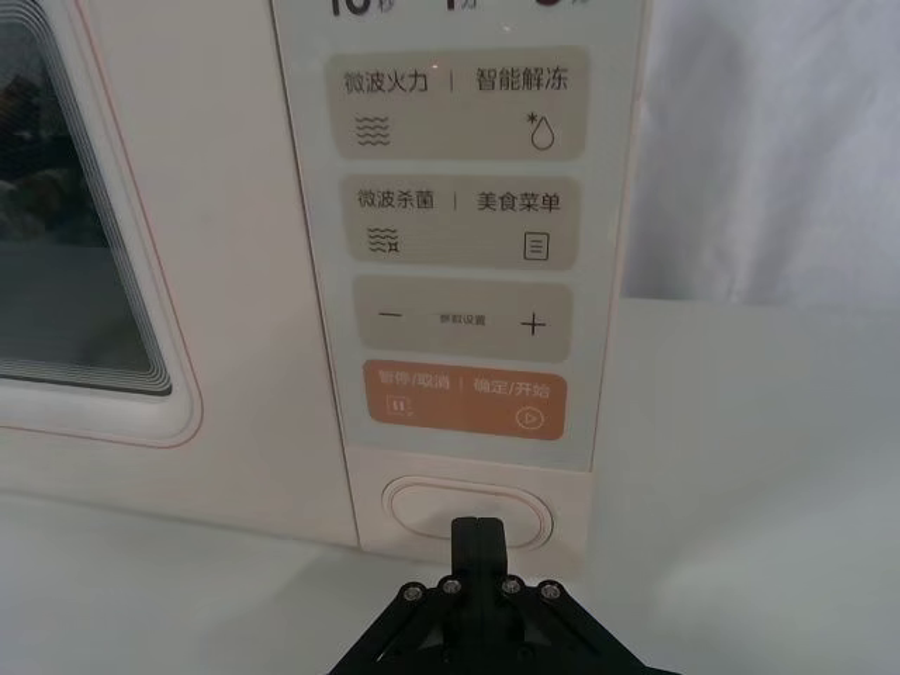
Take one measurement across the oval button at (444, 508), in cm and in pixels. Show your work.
Physical size ≈ 5.7 cm
Edge pixels: (383, 501), (551, 522)
Size in the image = √((551 - 383)² + (522 - 501)²) = 169 px
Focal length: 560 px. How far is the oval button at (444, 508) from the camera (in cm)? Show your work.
Distance from the camera = focal length · physical size / size in the image = 560 · 5.7 / 169 = 18.9 cm
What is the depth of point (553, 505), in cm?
17.7
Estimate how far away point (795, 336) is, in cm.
36.1
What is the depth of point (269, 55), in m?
0.126
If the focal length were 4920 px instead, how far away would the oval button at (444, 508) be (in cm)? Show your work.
Distance from the camera = focal length · physical size / size in the image = 4920 · 5.7 / 169 = 165.9 cm
